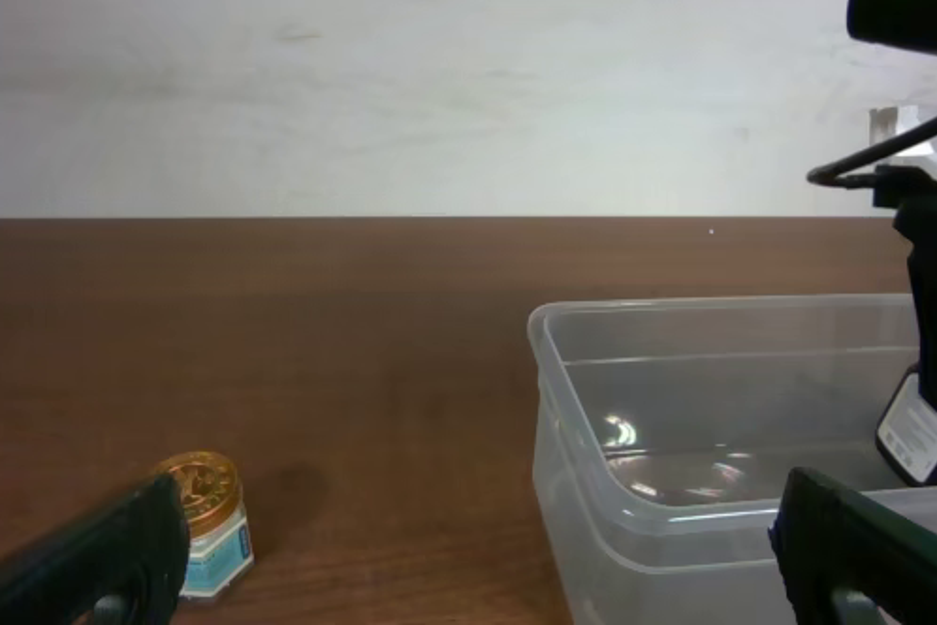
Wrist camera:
In the photo, the container at pixel <708, 392> is found to the right of the gripper.
Projected onto the approach axis, the distance from the fingertips to the container at pixel <708, 392> comes to 0.20 m.
With the gripper as reference, the small gold-lidded jar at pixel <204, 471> sits to the left.
